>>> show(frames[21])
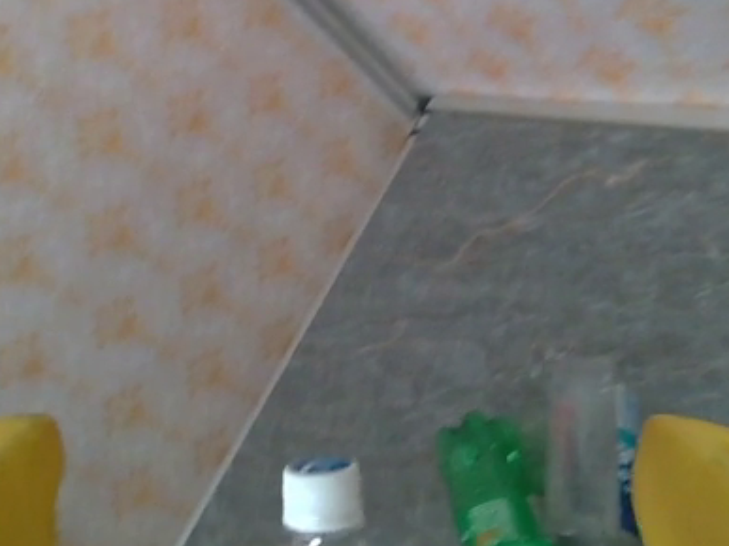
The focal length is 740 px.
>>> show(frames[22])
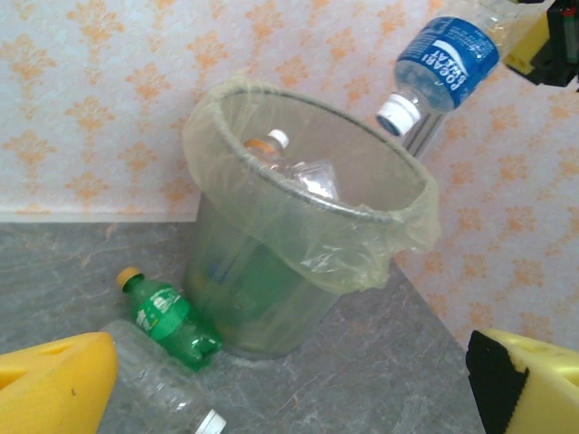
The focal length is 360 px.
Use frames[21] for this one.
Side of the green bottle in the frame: right.
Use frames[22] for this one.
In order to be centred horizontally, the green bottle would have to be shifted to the right.
